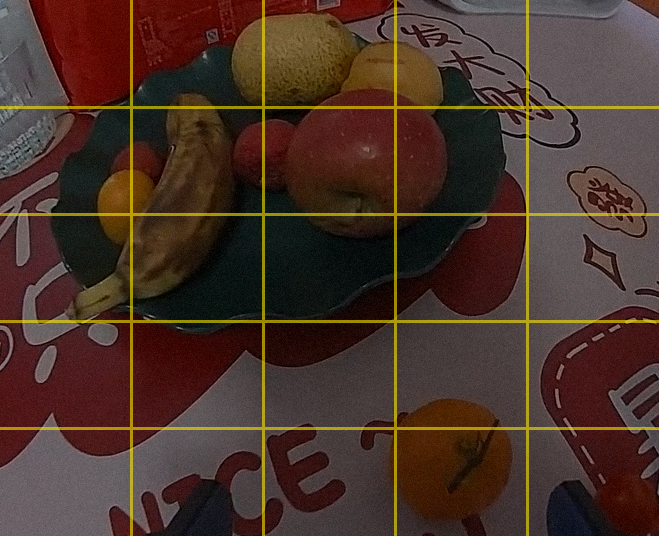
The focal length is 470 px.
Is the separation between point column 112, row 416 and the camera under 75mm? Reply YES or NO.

NO.

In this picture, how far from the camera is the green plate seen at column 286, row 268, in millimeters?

It's 199mm away.

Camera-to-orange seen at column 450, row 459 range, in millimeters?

I'd say 120mm.

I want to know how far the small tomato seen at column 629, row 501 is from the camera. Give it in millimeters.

The camera is 116mm from the small tomato seen at column 629, row 501.

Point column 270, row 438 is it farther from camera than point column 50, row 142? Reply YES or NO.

NO.

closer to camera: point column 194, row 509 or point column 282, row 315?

Point column 194, row 509 is closer.

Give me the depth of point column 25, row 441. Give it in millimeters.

Maybe 168mm.

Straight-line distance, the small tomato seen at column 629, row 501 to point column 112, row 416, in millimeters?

Best guess: 200mm.

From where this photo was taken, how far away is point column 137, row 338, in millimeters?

Estimated at 194mm.

